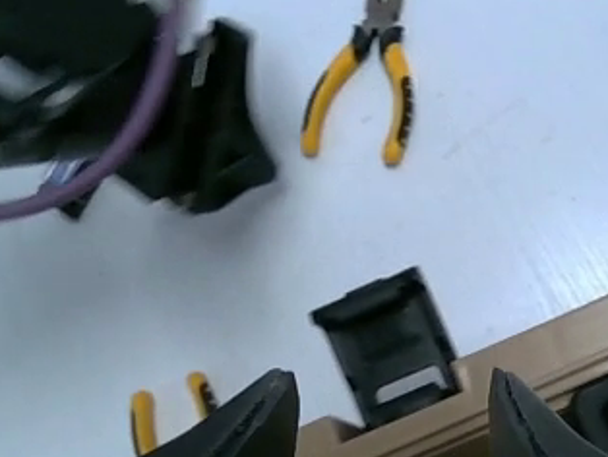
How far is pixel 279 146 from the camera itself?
1.752 feet

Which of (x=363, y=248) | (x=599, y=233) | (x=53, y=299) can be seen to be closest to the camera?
(x=599, y=233)

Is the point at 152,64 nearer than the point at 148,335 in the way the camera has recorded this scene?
Yes

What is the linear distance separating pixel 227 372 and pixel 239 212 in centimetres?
10.9

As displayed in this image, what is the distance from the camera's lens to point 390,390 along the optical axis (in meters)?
0.324

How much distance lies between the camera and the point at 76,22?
0.944 ft

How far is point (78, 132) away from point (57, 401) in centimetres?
24.5

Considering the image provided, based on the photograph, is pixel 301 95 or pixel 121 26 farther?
pixel 301 95

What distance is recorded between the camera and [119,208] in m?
0.563

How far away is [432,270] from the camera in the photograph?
46.6 centimetres

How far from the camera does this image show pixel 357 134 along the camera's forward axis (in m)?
0.516

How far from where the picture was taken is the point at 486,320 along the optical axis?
0.444 m

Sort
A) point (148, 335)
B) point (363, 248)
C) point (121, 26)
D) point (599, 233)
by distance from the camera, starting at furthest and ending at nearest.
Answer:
point (148, 335) > point (363, 248) > point (599, 233) > point (121, 26)

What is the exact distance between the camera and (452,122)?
0.495 m

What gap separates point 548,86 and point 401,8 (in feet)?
0.392

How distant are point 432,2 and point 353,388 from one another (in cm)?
31.0

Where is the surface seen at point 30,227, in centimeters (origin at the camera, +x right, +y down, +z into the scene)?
(-19.5, 0.1, 58.5)

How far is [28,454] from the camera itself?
0.525 metres

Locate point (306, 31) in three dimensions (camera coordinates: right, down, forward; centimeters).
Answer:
(0.4, -13.8, 55.7)

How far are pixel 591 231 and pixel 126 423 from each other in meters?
0.320

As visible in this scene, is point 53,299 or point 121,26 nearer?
point 121,26

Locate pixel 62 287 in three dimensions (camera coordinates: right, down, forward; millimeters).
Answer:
(-166, 43, 558)

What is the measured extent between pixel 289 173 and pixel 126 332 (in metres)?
0.152
